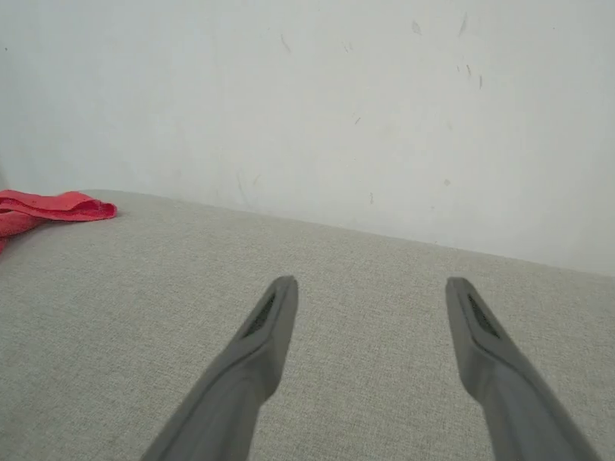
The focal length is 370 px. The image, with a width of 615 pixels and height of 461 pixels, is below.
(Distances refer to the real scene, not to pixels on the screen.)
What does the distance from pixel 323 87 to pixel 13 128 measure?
0.815 metres

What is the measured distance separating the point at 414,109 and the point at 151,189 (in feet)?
1.973

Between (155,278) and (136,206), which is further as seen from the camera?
(136,206)

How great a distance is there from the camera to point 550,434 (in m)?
0.053

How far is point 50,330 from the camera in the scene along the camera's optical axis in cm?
34.7

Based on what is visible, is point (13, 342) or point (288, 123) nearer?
point (13, 342)

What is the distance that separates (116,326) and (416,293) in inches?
10.76

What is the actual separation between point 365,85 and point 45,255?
46.9cm

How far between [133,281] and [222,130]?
0.404 m

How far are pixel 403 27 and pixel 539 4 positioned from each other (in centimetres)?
17.4

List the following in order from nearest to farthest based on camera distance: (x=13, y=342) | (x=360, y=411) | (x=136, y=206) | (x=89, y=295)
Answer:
(x=360, y=411)
(x=13, y=342)
(x=89, y=295)
(x=136, y=206)

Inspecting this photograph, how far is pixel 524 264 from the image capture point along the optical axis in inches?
16.47

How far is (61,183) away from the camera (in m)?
1.024

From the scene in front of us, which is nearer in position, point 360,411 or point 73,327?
point 360,411

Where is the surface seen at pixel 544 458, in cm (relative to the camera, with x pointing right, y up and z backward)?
(3.8, -3.7, -5.1)

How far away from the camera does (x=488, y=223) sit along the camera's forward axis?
56.9cm

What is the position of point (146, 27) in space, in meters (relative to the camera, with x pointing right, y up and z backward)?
(-0.268, 0.344, -0.721)

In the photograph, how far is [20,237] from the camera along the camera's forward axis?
1.734 feet

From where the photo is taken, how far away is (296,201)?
0.727 m

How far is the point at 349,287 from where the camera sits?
375 millimetres

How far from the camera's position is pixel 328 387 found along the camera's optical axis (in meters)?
0.263

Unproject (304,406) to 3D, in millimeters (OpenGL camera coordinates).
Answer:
(-3, -122, -251)

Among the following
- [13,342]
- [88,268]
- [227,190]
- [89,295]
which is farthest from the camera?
[227,190]
